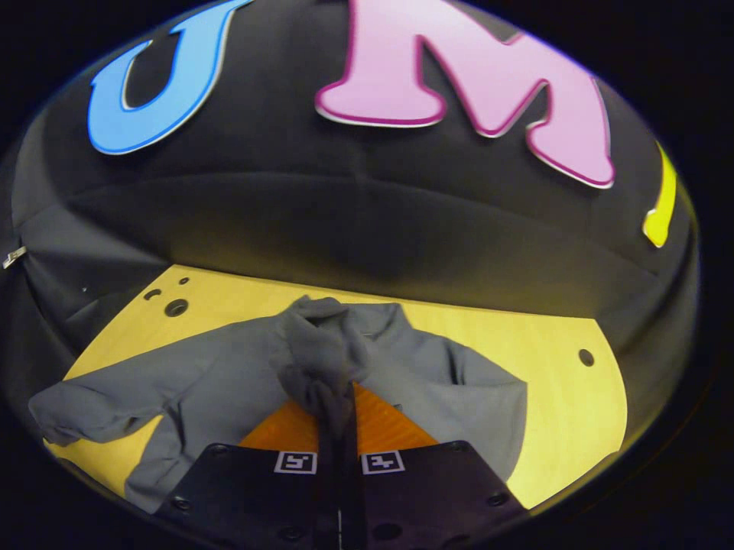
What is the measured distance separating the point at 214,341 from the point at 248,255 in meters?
0.178

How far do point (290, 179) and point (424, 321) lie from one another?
323 mm

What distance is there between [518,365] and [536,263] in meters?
0.189

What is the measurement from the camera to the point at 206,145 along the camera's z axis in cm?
20.4

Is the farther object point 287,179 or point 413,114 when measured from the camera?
point 287,179

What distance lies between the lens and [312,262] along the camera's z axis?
0.388 meters

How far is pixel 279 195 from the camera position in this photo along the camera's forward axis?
0.273 m

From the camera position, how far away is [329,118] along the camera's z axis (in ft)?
0.601

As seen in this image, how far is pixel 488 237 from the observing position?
0.976ft

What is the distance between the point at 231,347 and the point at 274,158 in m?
0.294

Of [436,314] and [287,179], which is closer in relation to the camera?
[287,179]

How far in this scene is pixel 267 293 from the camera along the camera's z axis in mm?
434

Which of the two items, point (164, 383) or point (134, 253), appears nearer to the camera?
point (164, 383)

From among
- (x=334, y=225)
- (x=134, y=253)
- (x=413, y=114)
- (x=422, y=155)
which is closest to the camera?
(x=413, y=114)

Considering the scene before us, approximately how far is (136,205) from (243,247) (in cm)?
24.3

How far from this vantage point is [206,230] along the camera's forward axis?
337mm

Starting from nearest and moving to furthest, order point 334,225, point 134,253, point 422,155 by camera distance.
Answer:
point 422,155, point 334,225, point 134,253

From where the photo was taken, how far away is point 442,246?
0.322 meters

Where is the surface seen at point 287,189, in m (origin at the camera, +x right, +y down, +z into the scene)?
(-0.092, -0.116, 0.265)

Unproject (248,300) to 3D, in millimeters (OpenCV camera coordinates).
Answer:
(-219, 54, 413)

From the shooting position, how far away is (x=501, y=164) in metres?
0.209

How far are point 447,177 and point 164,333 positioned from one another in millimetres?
504

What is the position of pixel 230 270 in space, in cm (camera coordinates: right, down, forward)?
(-28.4, -1.2, 45.6)
